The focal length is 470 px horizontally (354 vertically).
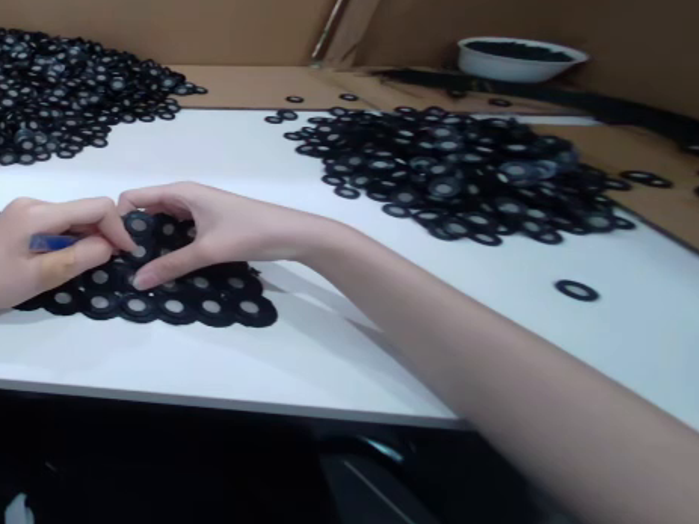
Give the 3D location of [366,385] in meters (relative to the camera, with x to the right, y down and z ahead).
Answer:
(0.005, 0.082, 0.331)

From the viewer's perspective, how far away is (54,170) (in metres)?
0.385

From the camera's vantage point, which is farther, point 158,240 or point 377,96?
point 377,96

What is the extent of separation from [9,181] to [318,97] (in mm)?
417

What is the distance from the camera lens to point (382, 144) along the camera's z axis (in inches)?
20.44

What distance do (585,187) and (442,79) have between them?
0.298 m

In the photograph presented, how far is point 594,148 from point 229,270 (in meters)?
0.422

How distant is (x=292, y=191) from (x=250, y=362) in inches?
8.55

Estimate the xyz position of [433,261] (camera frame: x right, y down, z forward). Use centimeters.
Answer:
(5.3, -0.3, 44.3)

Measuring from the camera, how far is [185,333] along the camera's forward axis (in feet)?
1.016

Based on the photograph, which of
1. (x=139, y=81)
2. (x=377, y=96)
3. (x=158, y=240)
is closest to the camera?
(x=158, y=240)

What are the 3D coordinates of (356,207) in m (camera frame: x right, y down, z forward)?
(0.015, -0.054, 0.475)

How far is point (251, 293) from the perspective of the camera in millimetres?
354

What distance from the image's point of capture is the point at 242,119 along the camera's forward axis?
557 mm

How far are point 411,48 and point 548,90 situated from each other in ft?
0.506

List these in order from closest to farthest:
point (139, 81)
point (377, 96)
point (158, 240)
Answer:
point (158, 240)
point (139, 81)
point (377, 96)

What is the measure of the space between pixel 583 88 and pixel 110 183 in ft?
2.015

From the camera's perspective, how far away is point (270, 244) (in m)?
0.310

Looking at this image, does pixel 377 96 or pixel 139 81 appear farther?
pixel 377 96

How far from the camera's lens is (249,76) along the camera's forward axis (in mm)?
660

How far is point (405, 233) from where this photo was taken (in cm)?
46.4

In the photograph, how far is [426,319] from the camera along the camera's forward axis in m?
0.318
